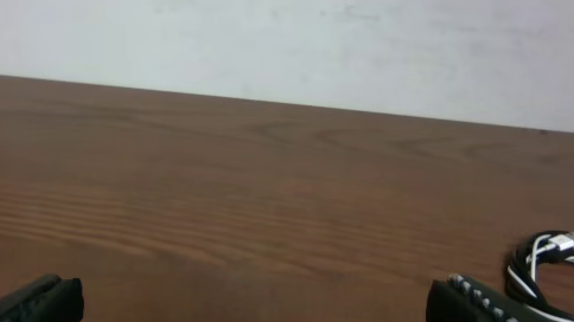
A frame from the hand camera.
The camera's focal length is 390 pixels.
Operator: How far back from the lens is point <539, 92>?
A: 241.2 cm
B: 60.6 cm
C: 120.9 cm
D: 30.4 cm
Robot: B: 60.6 cm
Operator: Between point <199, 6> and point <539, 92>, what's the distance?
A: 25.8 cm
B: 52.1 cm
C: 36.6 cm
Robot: B: 52.1 cm
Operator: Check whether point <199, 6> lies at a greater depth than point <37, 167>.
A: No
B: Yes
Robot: B: Yes
